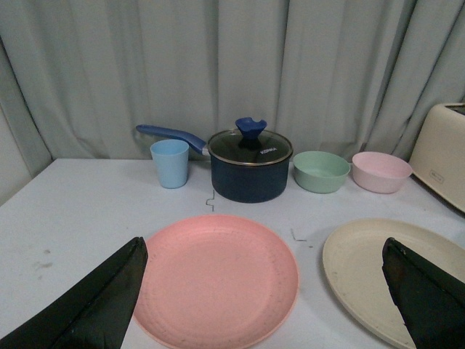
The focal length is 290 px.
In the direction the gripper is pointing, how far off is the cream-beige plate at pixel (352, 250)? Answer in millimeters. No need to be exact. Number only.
253
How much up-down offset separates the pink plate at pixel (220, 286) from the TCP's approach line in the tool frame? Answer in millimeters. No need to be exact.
256 down
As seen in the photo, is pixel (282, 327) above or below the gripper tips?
below
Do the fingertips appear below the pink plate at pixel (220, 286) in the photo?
no
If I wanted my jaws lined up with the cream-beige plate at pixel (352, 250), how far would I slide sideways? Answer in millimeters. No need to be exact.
177 right
